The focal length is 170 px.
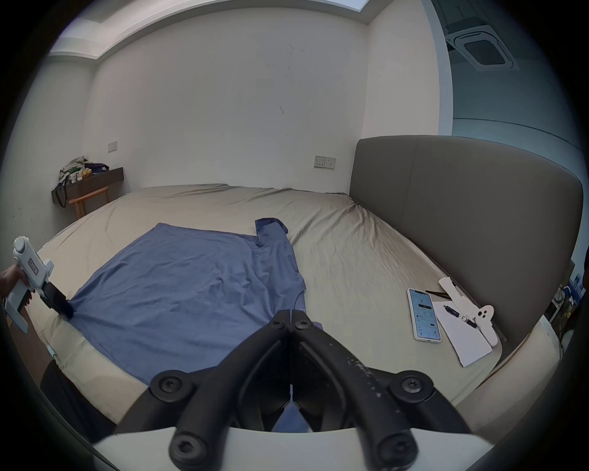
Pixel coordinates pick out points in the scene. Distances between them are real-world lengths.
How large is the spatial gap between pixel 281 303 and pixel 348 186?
52.77 inches

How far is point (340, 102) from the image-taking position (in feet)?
3.658

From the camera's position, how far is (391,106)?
31.81 inches

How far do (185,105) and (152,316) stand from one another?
1586 millimetres

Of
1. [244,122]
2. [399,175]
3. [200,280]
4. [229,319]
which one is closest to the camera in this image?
[229,319]

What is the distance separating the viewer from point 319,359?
0.060 meters

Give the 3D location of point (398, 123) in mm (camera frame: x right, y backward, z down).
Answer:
(621, -783, -680)

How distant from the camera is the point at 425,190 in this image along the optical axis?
1.912 ft

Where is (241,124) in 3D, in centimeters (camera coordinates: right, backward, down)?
(-41.5, -114.8, -87.5)

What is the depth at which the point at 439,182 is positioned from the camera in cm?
50.0

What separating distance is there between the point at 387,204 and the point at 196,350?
1.011 meters

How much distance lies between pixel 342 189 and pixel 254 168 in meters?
0.763

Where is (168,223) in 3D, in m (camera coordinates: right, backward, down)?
(-0.549, -0.631, -0.057)

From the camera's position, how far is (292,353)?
0.082 metres

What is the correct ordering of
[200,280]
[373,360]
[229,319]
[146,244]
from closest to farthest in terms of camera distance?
[373,360], [229,319], [200,280], [146,244]

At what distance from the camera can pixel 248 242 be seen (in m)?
0.552

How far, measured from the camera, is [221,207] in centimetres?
85.7

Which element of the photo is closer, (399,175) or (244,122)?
(399,175)

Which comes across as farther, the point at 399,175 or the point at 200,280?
the point at 399,175

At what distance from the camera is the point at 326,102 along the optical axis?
111.3 cm

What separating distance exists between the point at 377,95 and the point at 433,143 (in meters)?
0.797

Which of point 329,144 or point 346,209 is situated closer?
point 346,209

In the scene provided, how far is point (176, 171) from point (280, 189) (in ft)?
3.141
